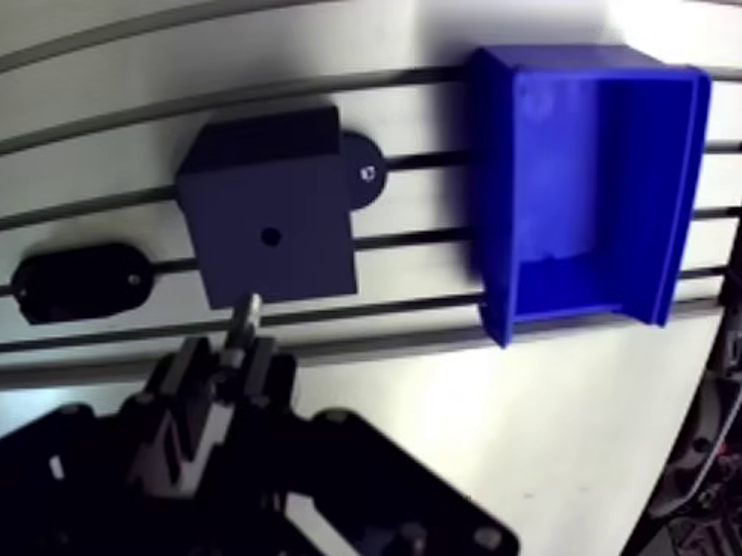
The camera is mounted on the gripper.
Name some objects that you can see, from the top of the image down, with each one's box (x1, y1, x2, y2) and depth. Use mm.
blue plastic bin: [468, 46, 710, 346], 322 mm
black box with hole: [177, 108, 357, 309], 256 mm
black oval plastic part: [11, 244, 154, 324], 343 mm

